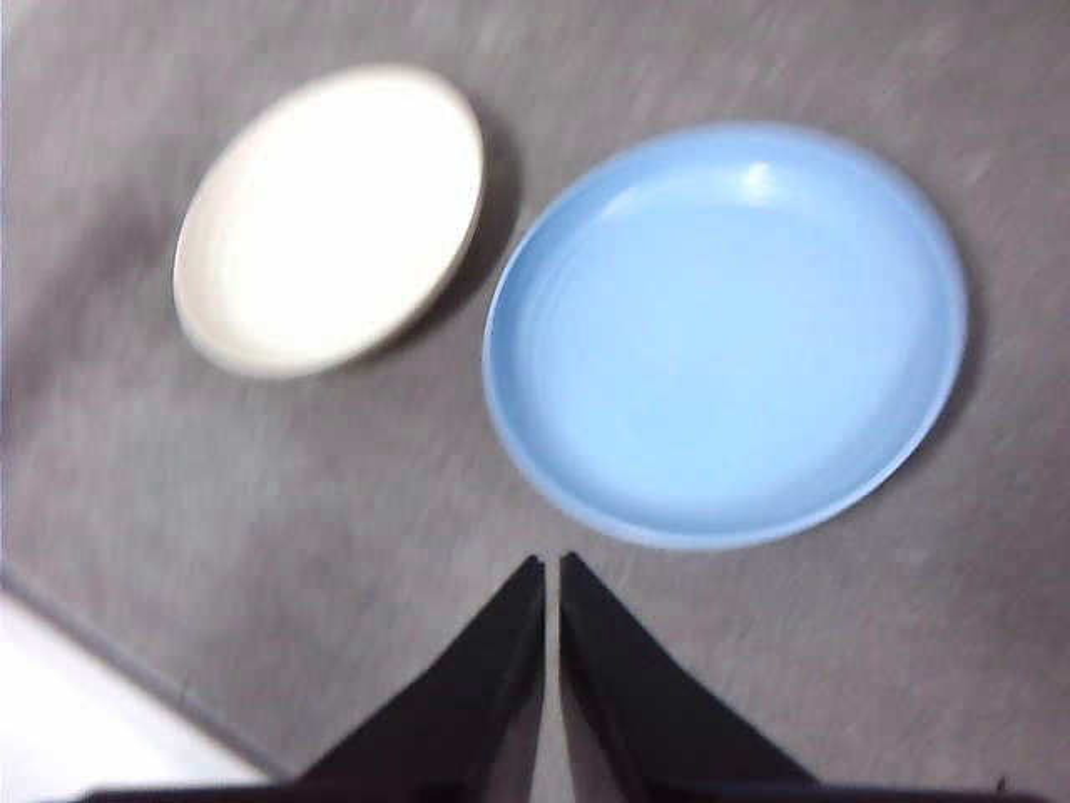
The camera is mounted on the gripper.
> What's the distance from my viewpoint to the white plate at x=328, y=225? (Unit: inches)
Roughly 17.8 in
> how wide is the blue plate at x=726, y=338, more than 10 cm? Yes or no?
Yes
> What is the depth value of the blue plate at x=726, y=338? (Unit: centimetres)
Roughly 33.9 cm
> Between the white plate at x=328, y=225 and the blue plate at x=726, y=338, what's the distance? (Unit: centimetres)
Roughly 25.2 cm
